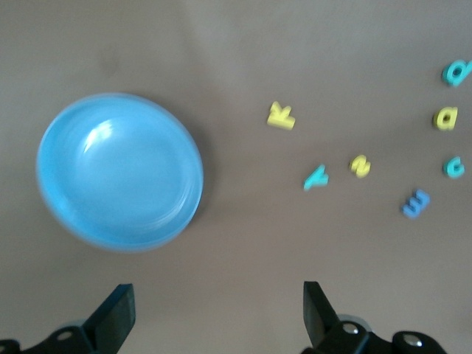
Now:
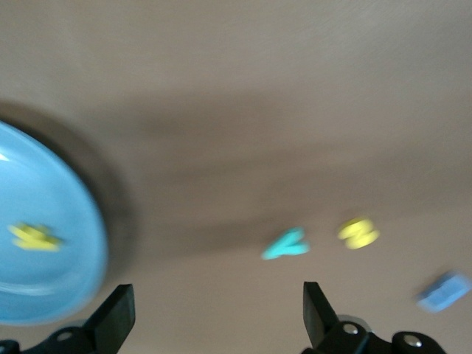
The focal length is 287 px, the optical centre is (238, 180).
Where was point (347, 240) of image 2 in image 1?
[354, 171]
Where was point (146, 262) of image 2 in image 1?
[224, 199]
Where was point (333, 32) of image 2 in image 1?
[340, 44]
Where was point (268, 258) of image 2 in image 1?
[305, 190]
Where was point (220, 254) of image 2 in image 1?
[274, 189]
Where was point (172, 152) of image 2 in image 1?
[246, 120]
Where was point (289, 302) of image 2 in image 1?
[319, 220]
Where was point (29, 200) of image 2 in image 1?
[151, 158]
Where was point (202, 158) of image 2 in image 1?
[264, 122]
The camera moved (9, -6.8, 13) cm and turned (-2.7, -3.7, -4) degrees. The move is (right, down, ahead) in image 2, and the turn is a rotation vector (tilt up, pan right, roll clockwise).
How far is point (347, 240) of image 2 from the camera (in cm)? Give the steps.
In image 1: (354, 171)
Lens distortion: small
With the camera's turn undone = (354, 171) rotated by (2.7, 3.7, 4) degrees = (377, 166)
Parallax in y = 166 - 240 = -74 px
Pixels from centre = 166 - 180 = -14 px
Depth = (focal length · move down - pixels from centre · move ahead) / parallax = (287 · (-6.8) - (-14) · 13) / (-74) = (-1951.6 - (-182)) / (-74) = -1769.6 / (-74) = 23.9 cm
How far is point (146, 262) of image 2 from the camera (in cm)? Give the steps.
In image 1: (224, 199)
Lens distortion: small
With the camera's turn undone = (224, 199) rotated by (2.7, 3.7, 4) degrees = (242, 185)
Parallax in x = 242 - 146 = 96 px
Pixels from centre = 242 - 238 = 4 px
Depth = (focal length · move right - pixels from centre · move ahead) / parallax = (287 · 9 - 4 · 13) / 96 = (2583 - 52) / 96 = 2531 / 96 = 26.4 cm
